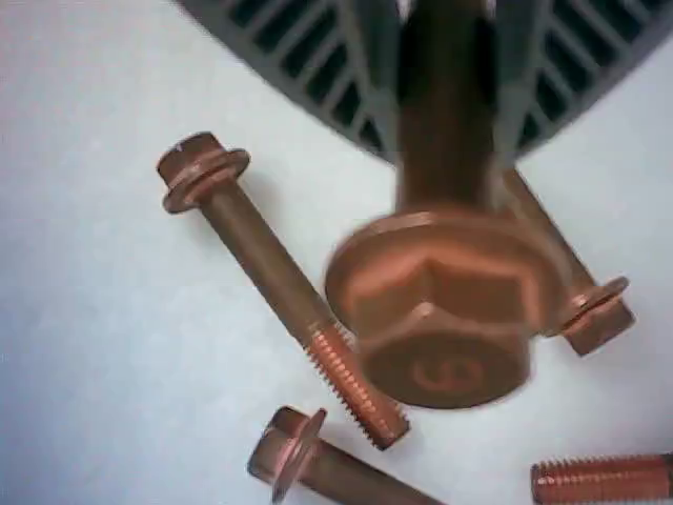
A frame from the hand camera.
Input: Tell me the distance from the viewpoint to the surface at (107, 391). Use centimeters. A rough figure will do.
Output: It's 25 centimeters away.
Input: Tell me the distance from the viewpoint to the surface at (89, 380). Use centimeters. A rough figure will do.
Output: 25 centimeters from the camera.
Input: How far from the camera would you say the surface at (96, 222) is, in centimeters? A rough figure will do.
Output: It's about 24 centimeters away.
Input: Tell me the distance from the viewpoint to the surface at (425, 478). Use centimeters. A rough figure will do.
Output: 25 centimeters or so.
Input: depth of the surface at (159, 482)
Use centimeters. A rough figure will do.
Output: The depth is 26 centimeters.
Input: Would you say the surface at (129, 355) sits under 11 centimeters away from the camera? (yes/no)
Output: No
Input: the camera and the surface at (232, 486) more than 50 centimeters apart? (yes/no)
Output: No
